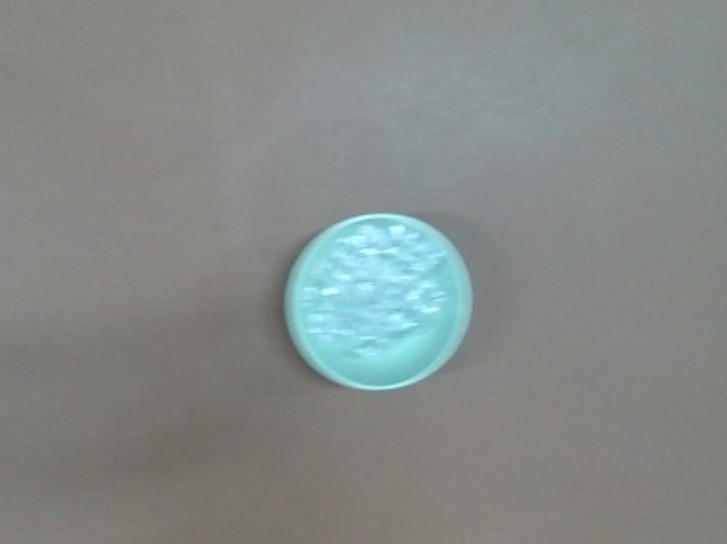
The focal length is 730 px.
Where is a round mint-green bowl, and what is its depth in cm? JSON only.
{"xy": [408, 359], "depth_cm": 57.2}
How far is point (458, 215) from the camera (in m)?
0.582
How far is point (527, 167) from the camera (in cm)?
57.1
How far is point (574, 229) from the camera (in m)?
0.581
